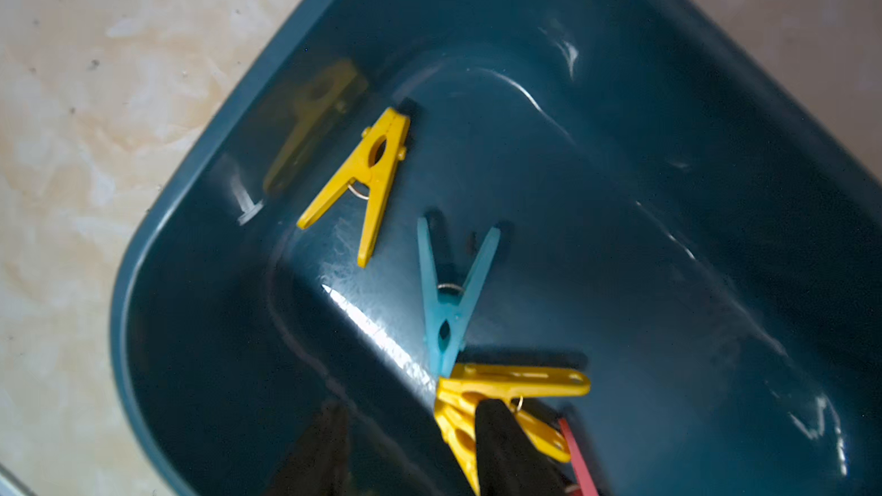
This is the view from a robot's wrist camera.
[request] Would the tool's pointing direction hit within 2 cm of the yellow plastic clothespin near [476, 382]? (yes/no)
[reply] No
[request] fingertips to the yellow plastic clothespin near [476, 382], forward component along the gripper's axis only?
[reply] 4.2 cm
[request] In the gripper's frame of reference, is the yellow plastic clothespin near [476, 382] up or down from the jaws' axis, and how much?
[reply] Down: 3.0 cm
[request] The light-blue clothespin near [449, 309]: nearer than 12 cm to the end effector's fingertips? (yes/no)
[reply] Yes
